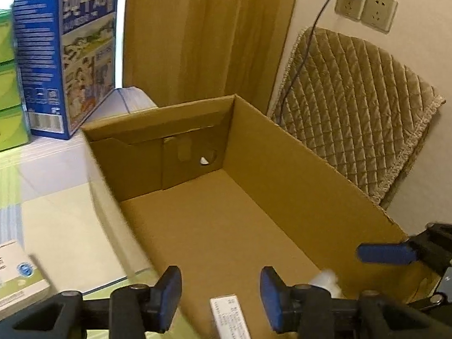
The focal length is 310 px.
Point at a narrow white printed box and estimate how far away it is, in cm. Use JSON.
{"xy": [232, 327], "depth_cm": 26.7}
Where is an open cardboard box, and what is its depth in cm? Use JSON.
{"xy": [312, 165], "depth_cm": 34.0}
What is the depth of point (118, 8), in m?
0.537
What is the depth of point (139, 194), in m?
0.423
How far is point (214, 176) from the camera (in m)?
0.481
